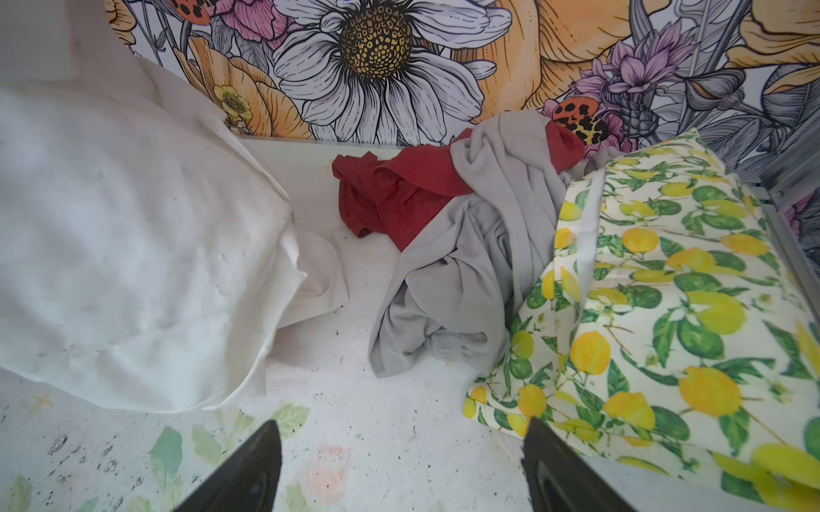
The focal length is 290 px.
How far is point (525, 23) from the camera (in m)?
0.33
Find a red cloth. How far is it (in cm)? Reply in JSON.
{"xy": [394, 194], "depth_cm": 37.8}
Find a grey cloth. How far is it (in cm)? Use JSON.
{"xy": [474, 262], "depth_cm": 25.1}
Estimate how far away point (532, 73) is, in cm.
37.0
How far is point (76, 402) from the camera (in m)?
0.31
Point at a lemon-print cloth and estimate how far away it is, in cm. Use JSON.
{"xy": [670, 376], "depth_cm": 15.5}
